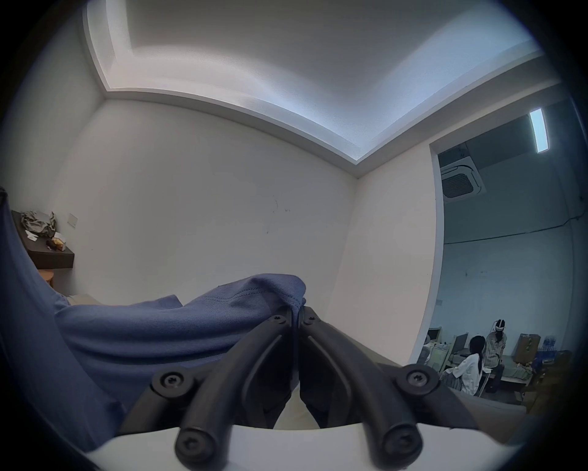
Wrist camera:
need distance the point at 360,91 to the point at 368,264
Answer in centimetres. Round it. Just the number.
148

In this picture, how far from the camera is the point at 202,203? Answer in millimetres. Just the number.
1187

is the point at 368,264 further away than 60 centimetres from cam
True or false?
true

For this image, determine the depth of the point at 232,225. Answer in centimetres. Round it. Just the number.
125

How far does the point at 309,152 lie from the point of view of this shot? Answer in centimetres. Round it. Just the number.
155

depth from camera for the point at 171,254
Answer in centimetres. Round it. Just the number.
107

